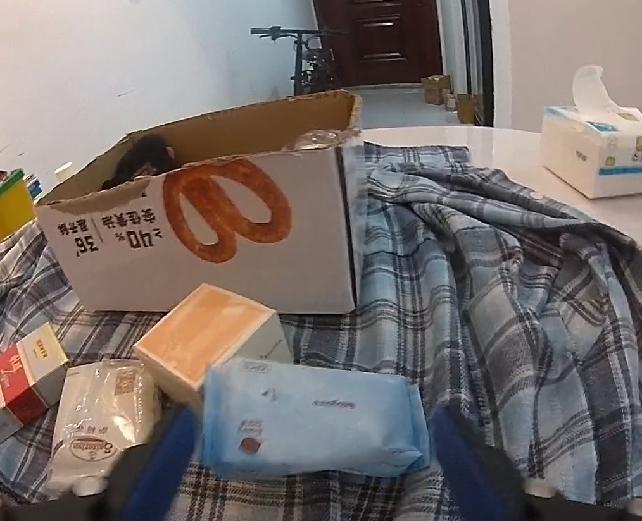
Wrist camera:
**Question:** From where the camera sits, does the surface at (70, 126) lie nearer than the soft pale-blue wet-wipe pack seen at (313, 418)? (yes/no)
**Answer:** No.

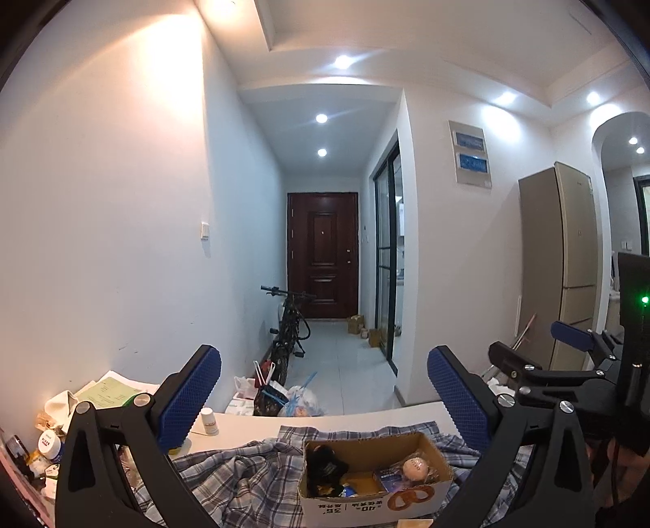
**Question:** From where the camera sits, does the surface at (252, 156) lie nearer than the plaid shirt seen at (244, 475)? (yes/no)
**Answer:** No.

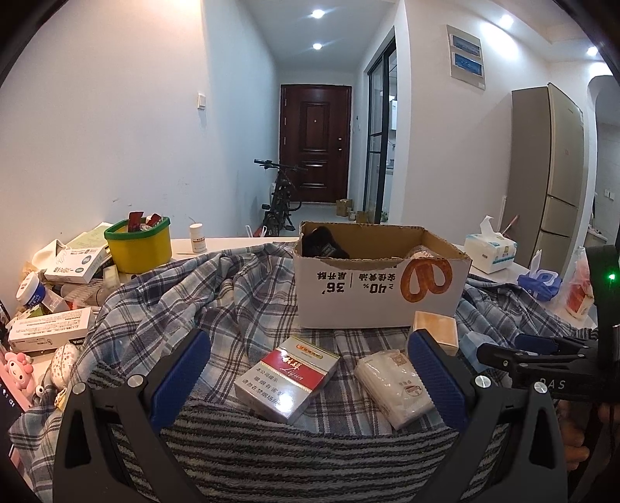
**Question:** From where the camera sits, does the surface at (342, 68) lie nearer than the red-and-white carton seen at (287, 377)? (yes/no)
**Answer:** No.

